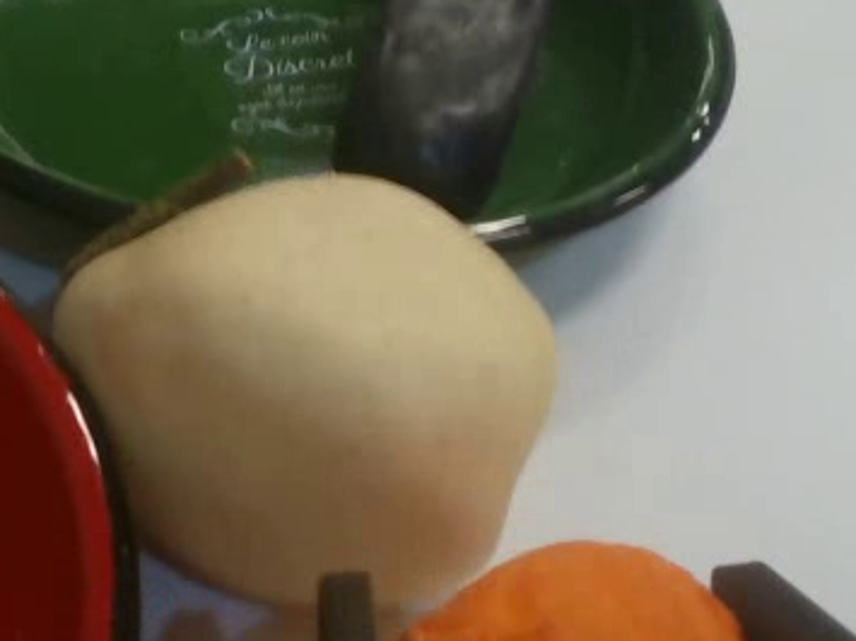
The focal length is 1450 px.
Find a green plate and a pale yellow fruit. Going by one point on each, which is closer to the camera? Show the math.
Green plate: pixel (100, 6), depth ≈ 40.3 cm
Pale yellow fruit: pixel (319, 372), depth ≈ 21.7 cm
Depths: 21.7 < 40.3
Answer: pale yellow fruit
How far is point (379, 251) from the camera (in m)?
0.230
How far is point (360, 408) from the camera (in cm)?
21.7
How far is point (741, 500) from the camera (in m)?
0.300
